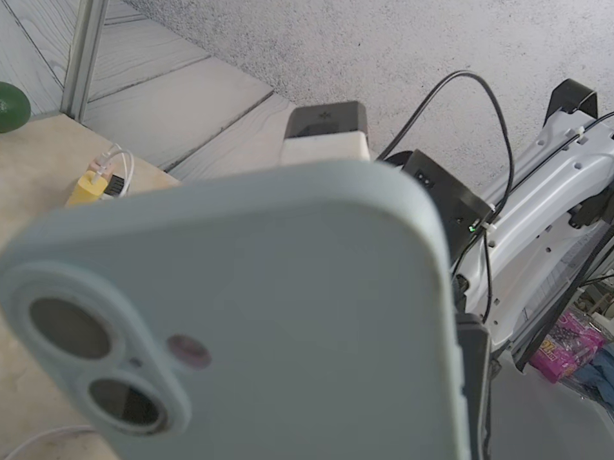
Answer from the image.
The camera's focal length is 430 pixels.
For this image, determine the depth of the spot at pixel column 307, row 4. No need to be exact.
81cm
I'd like to know the distance between the spot at pixel column 109, row 384 and the spot at pixel column 30, row 437. No need to be exact.
34cm
Report the depth difference of the spot at pixel column 286, row 0 with respect to the spot at pixel column 30, row 437. No need to be exact.
49cm
For my depth test, please say which of the spot at pixel column 533, row 84 and the spot at pixel column 109, row 384 is the farther object.
the spot at pixel column 533, row 84
The spot at pixel column 307, row 4 and the spot at pixel column 50, row 330: distance? No need to be exact.
84cm
Is the spot at pixel column 50, row 330 more than 20cm from where the picture was taken?
nope
